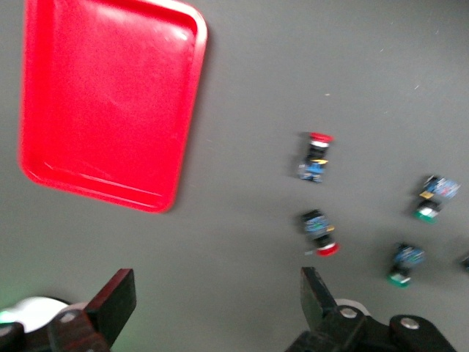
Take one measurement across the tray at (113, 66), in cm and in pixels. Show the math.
Real size ≈ 27.2 cm
Edge pixels: (22, 99), (192, 107)
Size in pixels = sqrt((192 - 22)^2 + (107 - 99)^2) = 170 px
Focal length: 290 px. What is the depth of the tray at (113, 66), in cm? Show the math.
Distance = focal length * real size / size in pixels = 290 * 27.2 / 170 = 46.4 cm
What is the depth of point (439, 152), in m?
0.48
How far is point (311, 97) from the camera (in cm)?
46.5
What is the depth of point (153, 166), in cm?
50.0
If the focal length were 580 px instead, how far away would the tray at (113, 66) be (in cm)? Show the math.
Distance = focal length * real size / size in pixels = 580 * 27.2 / 170 = 92.8 cm
